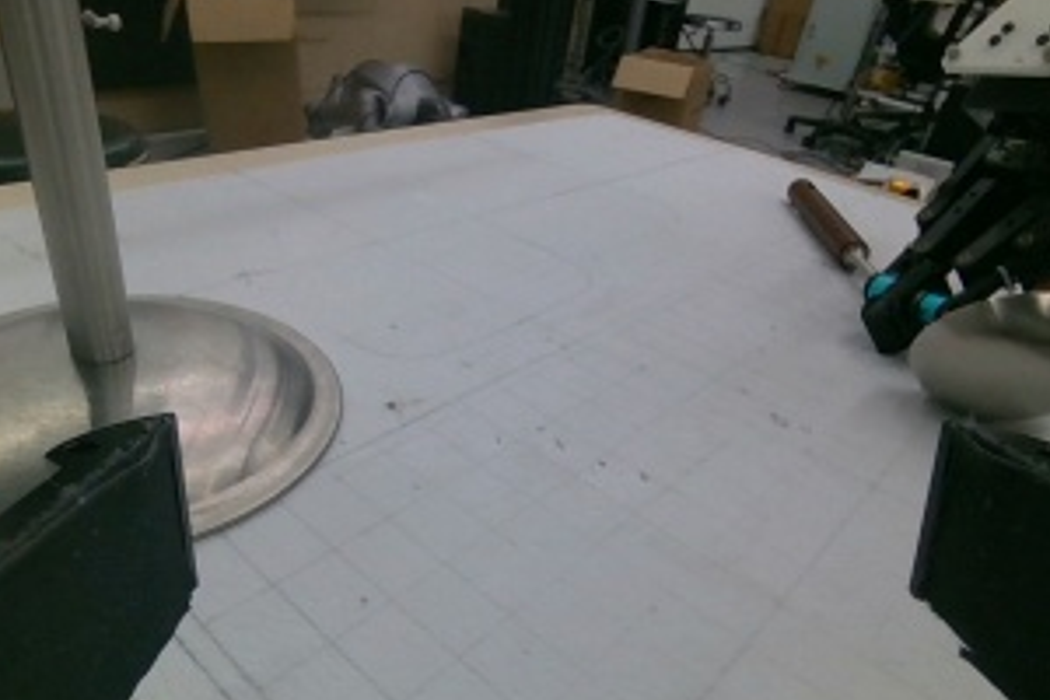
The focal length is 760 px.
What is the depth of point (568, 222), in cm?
46.4
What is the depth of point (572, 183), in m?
0.53
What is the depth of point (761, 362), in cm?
33.5
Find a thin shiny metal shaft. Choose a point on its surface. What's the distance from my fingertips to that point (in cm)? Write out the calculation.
Where the fingertips would meet: at (541, 456), depth ≈ 11.4 cm
Thin shiny metal shaft: at (40, 29), depth ≈ 18.5 cm
Ahead = object depth − fingertip depth = 18.5 − 11.4 = 7.1 cm
Right of the fingertips ≈ -11.7 cm
Down from the fingertips ≈ -10.0 cm
Distance = √(ahead² + right² + down²) = √(7.1² + (-11.7)² + (-10.0)²) = 16.9 cm
